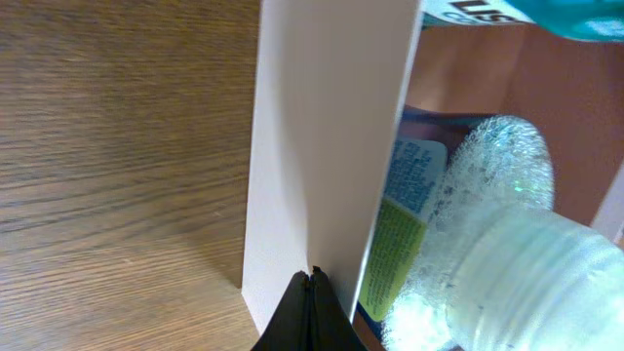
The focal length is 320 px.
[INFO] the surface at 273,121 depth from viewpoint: 129 millimetres
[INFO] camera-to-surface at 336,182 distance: 92 millimetres
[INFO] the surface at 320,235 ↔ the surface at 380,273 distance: 22 millimetres
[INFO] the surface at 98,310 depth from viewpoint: 151 millimetres
